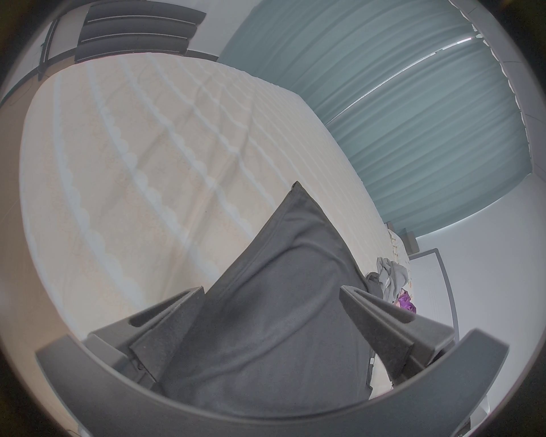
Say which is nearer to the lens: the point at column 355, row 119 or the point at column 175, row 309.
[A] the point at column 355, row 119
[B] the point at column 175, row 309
[B] the point at column 175, row 309
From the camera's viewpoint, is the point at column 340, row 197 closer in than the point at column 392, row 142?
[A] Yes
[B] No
[A] Yes
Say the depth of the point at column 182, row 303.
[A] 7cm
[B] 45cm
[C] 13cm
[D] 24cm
[A] 7cm
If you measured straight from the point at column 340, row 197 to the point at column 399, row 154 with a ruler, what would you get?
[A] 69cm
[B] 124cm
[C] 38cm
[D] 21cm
[B] 124cm
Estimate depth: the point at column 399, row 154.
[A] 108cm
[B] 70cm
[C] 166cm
[A] 108cm
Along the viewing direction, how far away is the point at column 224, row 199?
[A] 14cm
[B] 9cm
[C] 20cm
[C] 20cm
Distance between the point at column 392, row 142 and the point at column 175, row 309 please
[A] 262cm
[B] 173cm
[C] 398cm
[B] 173cm
